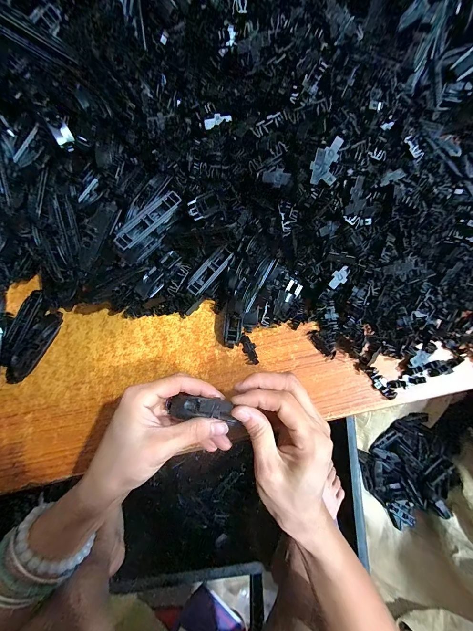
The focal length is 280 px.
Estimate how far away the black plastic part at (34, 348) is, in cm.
30.2
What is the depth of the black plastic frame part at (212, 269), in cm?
29.5
